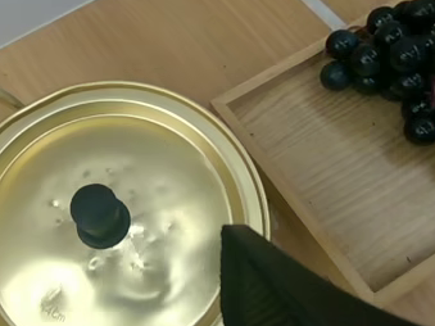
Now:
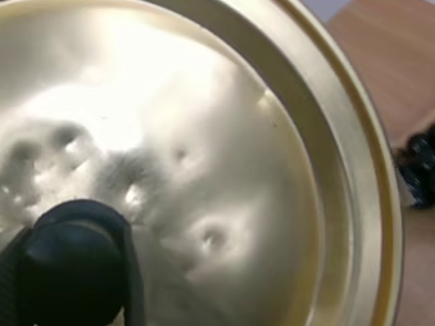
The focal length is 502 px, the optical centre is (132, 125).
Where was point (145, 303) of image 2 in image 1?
on the gripper
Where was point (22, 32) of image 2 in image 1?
out of view
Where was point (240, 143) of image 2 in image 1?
out of view
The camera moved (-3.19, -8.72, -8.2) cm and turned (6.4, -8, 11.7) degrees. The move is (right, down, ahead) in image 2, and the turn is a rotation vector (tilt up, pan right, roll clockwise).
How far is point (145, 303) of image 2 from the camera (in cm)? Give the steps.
In image 1: it moves with the camera, so can't triangulate
Depth by eye: about 8.1 cm
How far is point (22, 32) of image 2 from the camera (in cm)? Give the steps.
In image 1: out of view, so can't triangulate
Depth by eye: about 14.6 cm
